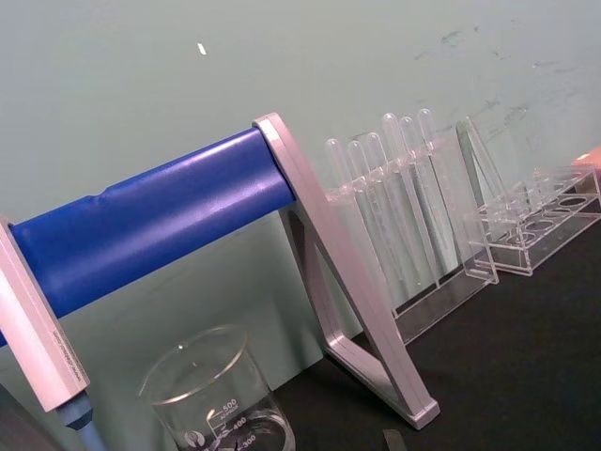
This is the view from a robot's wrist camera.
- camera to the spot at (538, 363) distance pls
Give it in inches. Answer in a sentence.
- From the lens, the spot at (538, 363) is about 14 inches away.
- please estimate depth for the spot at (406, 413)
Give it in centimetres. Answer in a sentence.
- The spot at (406, 413) sits 34 centimetres from the camera.
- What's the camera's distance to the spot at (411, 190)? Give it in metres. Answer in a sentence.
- Along the camera's viewing axis, the spot at (411, 190) is 0.49 metres out.
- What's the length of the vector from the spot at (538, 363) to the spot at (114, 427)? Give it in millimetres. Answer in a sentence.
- The actual distance between the spot at (538, 363) and the spot at (114, 427) is close to 449 millimetres.
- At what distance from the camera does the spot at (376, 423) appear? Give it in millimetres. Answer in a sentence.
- The spot at (376, 423) is at a depth of 362 millimetres.
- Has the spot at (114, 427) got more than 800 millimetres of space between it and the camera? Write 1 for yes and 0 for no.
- 0
